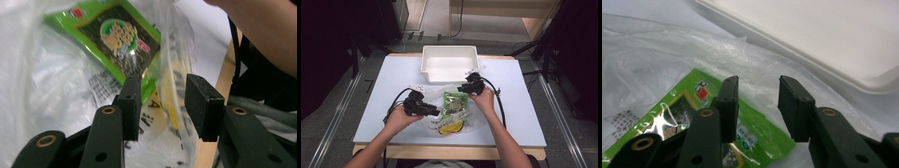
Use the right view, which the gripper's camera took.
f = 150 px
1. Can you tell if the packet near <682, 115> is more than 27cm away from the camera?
no
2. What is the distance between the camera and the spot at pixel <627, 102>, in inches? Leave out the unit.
6.5
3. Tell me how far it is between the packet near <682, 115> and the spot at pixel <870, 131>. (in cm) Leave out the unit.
15.8
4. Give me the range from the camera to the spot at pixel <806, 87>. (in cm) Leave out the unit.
13.5
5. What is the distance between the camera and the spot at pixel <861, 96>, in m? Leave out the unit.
0.131
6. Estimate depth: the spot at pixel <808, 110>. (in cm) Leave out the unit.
7.4
